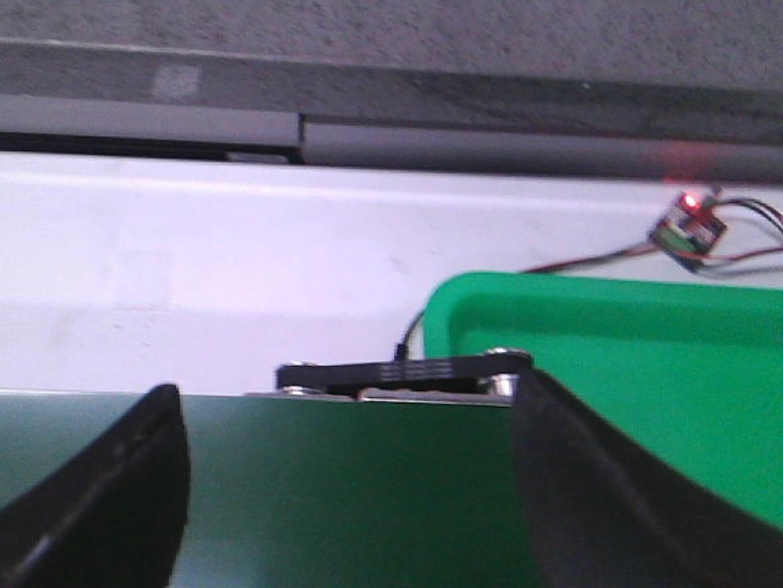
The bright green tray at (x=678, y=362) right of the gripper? yes
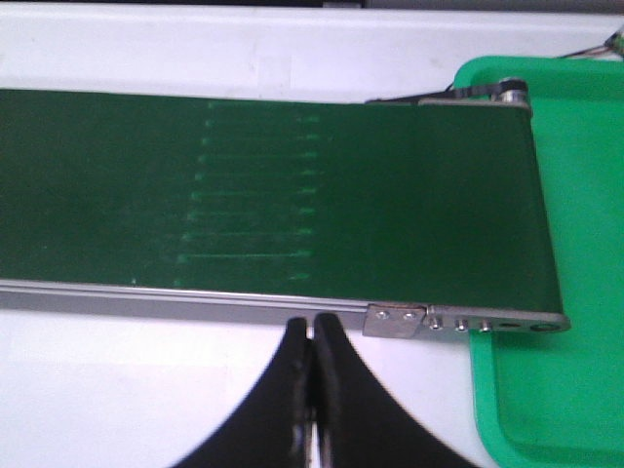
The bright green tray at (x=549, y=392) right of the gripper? yes
